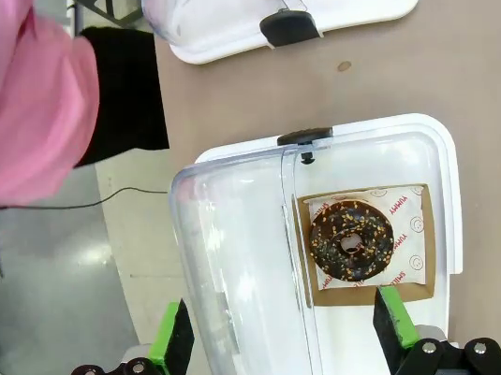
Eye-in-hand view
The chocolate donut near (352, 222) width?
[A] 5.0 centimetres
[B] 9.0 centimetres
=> B
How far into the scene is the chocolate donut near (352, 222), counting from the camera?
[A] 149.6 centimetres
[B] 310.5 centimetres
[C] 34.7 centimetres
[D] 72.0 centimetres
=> C
